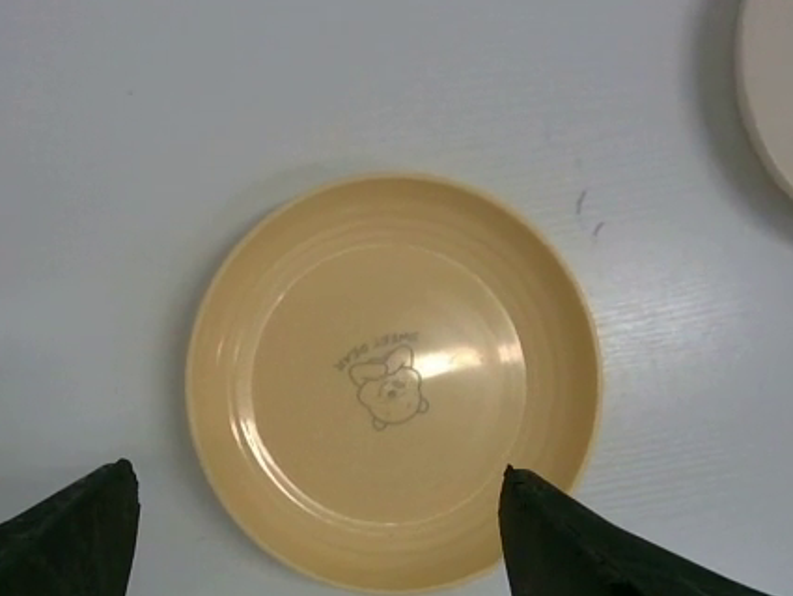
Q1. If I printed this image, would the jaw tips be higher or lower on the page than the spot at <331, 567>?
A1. higher

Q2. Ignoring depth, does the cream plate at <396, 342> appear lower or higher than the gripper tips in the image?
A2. higher

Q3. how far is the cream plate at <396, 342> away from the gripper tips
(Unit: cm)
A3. 21.9 cm

